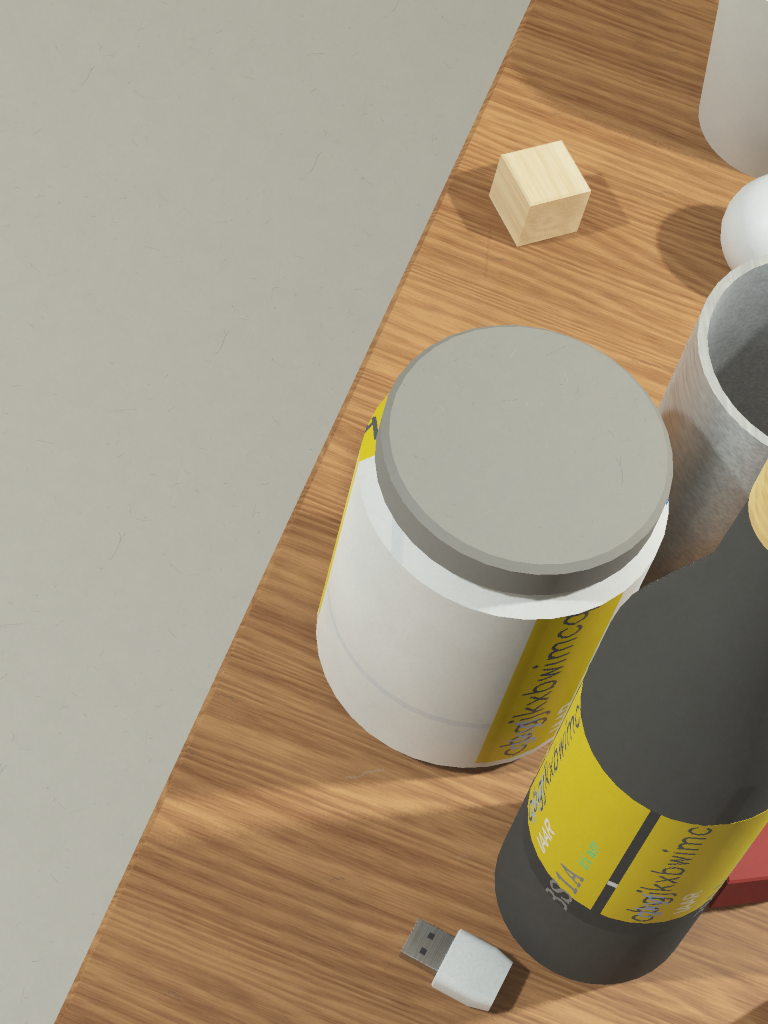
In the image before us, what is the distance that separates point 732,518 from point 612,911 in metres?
0.128

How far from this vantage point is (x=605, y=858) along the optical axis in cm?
59.6

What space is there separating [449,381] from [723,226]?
0.693ft

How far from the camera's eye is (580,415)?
0.621 m

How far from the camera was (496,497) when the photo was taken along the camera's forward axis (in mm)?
603

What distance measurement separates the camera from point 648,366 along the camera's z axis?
78.5 centimetres

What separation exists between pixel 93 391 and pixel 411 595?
90.9cm

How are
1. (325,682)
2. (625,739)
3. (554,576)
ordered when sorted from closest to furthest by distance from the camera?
1. (625,739)
2. (554,576)
3. (325,682)

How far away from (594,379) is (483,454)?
1.67 inches

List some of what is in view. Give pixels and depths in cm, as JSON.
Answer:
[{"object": "plug", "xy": [458, 963], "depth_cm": 65.0}]

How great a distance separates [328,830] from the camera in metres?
0.675

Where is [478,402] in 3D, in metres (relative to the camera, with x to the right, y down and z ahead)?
(0.026, -0.030, 0.619)

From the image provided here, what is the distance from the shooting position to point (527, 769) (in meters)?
0.696

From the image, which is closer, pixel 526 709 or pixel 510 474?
pixel 510 474

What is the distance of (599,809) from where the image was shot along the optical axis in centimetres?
58.2

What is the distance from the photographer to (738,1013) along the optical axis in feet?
2.181

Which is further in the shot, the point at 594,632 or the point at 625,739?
the point at 594,632

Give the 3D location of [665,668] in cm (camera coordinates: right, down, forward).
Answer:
(6.7, 3.7, 53.7)
